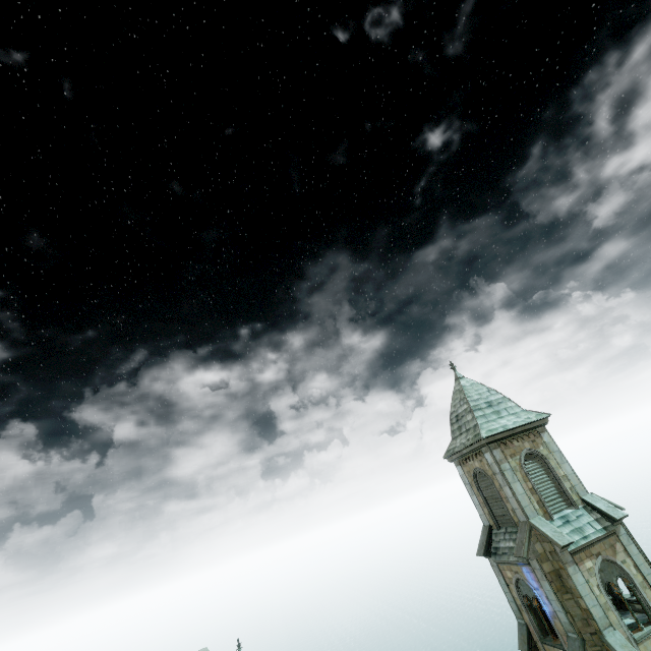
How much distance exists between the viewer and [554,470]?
20703mm

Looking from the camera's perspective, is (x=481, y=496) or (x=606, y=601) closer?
(x=606, y=601)

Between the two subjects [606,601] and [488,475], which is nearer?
[606,601]

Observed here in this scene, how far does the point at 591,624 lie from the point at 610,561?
3.33 metres

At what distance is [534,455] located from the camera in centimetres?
2128

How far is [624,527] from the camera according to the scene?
61.2 feet

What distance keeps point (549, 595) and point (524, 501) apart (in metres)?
4.42

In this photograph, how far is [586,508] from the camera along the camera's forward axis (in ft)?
64.3

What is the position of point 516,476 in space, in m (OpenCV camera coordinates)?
(11.87, 9.40, 20.27)

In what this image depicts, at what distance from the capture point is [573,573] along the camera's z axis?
17.0 metres

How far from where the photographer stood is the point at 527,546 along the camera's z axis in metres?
18.1

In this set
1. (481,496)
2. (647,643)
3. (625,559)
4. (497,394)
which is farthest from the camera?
(497,394)

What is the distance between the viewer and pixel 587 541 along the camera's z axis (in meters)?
17.8

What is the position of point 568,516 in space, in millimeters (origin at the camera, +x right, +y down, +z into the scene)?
(14312, 11252, 19203)

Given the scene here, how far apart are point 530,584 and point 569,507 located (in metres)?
4.99

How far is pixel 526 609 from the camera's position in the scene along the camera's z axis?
63.7 feet

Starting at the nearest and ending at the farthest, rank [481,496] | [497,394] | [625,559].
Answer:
[625,559] < [481,496] < [497,394]

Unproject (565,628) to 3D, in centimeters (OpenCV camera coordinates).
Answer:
(1244, 1572, 1691)

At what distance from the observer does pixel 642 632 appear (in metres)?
16.0

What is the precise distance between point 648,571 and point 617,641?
4.46 meters

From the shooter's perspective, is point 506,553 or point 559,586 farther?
point 506,553

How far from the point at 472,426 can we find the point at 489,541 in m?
7.43

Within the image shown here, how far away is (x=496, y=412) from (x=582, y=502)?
21.9 feet
